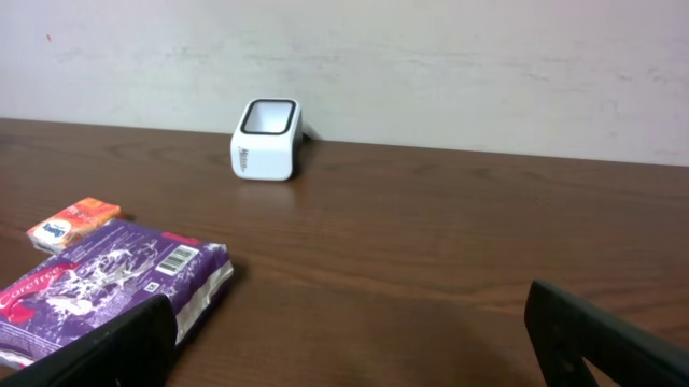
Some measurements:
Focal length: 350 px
the purple packet fingertip range:
0.234 m
side offset from the gripper to the barcode:
0.128 m to the left
the orange-red pack offset from the gripper tips along pointing direction:
0.242 m
the orange-red pack horizontal side vs hand:
left
lens-to-barcode distance:
0.281 m
